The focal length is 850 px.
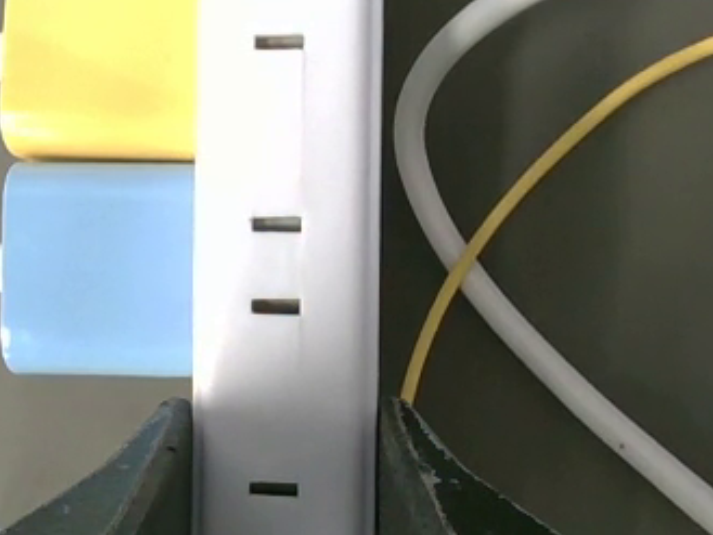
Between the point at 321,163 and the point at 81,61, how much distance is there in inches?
2.31

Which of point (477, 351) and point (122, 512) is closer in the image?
point (122, 512)

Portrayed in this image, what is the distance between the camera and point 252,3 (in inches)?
5.19

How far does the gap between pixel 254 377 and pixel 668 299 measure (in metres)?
0.081

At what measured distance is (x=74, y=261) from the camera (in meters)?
0.160

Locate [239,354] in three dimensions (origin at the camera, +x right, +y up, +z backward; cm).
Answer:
(-1.8, -1.4, -13.1)

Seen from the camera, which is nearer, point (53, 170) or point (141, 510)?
point (141, 510)

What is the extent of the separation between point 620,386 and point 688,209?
0.118ft

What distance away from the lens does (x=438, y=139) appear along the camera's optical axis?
0.198 meters

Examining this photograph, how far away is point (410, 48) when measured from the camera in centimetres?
20.5

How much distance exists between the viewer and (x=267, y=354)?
0.131m

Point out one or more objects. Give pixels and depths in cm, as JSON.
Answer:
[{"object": "blue plug", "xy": [96, 271], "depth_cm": 15.9}, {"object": "power strip", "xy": [289, 102], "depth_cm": 13.0}]

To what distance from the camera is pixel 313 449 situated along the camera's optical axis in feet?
0.429

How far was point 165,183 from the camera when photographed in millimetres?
158

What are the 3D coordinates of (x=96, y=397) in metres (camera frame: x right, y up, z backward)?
(-0.091, -0.046, -0.292)

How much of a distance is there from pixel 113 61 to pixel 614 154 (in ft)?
0.321

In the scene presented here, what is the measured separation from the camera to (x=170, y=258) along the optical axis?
15.8 cm

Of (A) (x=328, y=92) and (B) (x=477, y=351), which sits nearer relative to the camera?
(A) (x=328, y=92)
